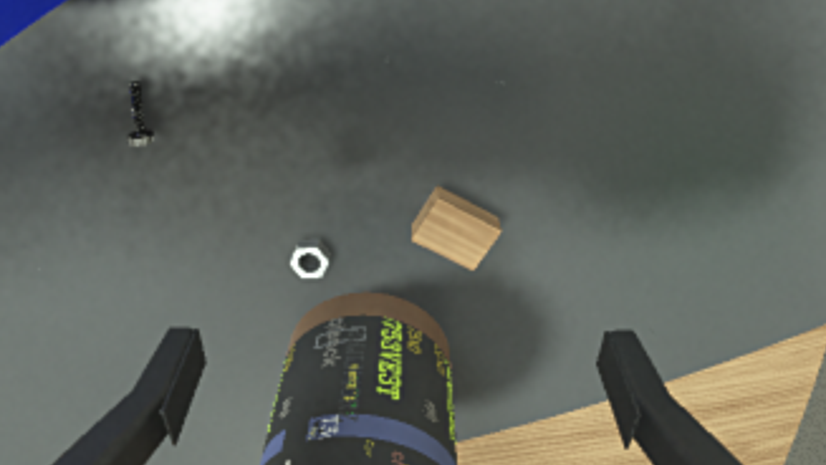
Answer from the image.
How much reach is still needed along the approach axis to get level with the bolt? Approx. 82 mm
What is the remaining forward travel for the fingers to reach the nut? Approx. 84 mm
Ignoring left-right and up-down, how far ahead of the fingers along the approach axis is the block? Approx. 76 mm
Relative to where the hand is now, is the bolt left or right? Left
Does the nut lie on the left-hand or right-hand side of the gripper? Left
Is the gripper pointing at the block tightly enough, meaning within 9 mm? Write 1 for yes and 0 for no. 0
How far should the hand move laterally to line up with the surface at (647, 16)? Right: 80 mm
